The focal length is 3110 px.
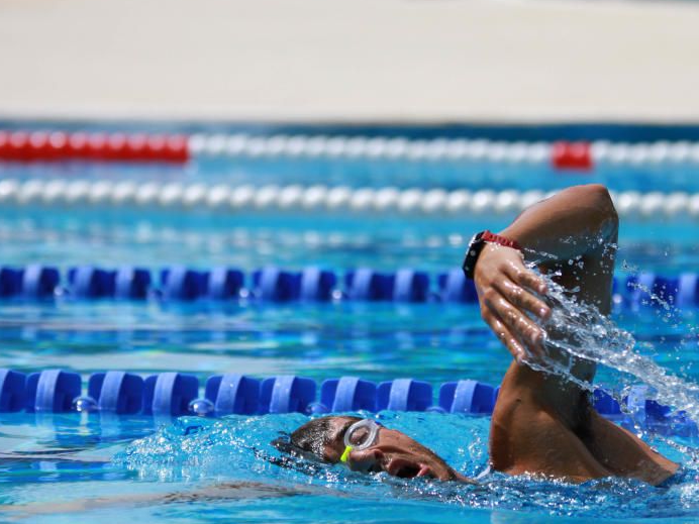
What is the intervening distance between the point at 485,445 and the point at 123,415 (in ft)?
4.33

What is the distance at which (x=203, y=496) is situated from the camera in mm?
7423

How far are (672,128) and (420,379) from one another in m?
7.46

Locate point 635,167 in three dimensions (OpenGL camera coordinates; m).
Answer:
(1.53, 0.51, -16.61)

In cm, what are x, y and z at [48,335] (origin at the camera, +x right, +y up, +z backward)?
(-106, -26, -1102)

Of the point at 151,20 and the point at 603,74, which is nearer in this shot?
the point at 603,74

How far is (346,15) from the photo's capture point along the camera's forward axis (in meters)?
26.8

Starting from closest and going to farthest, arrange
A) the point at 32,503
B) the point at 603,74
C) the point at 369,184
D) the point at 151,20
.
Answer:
the point at 32,503 → the point at 369,184 → the point at 603,74 → the point at 151,20

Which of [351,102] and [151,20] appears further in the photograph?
[151,20]

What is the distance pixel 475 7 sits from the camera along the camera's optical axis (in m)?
27.2

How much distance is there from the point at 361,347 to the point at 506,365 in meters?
0.69

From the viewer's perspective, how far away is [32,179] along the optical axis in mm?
17236

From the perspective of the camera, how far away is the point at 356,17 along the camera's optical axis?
87.0 feet

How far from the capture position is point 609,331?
687cm

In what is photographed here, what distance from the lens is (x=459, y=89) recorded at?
20.0m

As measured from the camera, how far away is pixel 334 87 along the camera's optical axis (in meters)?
20.4

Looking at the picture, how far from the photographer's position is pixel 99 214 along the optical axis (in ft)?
50.7

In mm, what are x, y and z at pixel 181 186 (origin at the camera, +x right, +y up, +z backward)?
(-895, 403, -16566)

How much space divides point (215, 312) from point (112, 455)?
3.40 m

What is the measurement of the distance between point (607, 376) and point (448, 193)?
6.45m

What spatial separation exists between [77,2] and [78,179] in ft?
39.3

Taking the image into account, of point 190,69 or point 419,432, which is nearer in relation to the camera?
point 419,432

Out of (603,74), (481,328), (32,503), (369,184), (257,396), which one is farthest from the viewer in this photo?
(603,74)
